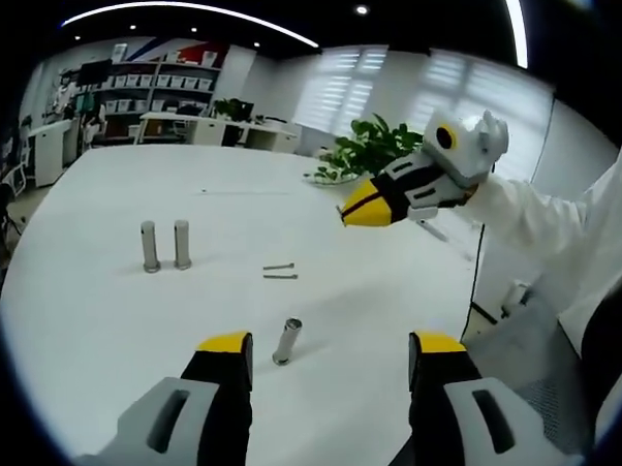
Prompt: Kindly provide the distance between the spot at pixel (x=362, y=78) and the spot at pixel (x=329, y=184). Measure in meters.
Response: 2.916 m

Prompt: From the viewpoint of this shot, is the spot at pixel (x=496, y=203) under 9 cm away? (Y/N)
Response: N

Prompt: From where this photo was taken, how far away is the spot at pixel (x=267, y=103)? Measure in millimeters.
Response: 4536 mm

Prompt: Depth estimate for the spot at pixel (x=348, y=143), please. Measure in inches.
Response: 32.4 in

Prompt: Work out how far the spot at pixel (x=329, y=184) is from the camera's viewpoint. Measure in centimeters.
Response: 87.5 cm

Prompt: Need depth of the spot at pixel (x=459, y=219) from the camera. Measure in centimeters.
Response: 142.7 cm

